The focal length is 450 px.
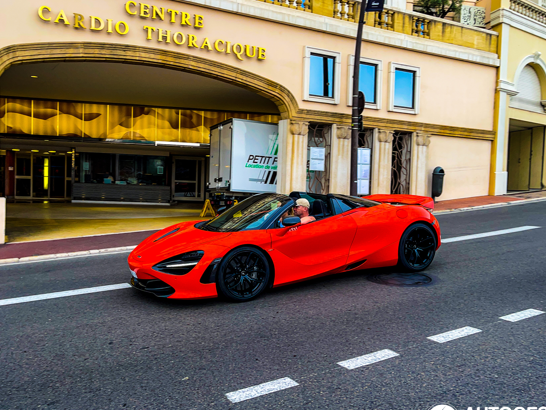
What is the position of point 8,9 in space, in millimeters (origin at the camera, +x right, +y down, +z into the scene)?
(-6043, -4472, 9999)

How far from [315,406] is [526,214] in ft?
40.3

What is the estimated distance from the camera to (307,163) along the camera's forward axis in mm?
15032

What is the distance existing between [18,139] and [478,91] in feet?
64.0

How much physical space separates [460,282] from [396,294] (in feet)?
3.69

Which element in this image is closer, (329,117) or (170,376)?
(170,376)

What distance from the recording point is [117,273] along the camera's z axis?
7.06 meters

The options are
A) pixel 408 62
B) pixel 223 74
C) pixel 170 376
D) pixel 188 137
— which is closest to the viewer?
pixel 170 376

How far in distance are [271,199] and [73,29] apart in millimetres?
7797

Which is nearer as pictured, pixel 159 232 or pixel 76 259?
pixel 159 232

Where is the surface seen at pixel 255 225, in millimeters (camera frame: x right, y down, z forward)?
(-232, 265, 5750)

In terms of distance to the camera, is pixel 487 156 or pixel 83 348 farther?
pixel 487 156

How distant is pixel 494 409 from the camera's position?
3.10 meters

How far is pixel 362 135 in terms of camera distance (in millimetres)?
16515

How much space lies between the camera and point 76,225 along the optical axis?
1269 cm

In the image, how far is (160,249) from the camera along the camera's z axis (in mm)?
5423

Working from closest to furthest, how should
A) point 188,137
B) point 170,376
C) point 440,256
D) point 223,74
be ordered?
point 170,376, point 440,256, point 223,74, point 188,137

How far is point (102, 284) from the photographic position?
6362mm

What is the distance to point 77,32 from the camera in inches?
428

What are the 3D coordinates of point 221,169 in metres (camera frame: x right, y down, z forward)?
(-1.68, -1.17, 14.75)

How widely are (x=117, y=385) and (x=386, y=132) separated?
580 inches

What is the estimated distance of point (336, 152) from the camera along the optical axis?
15394 mm

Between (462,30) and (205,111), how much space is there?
11.2 meters
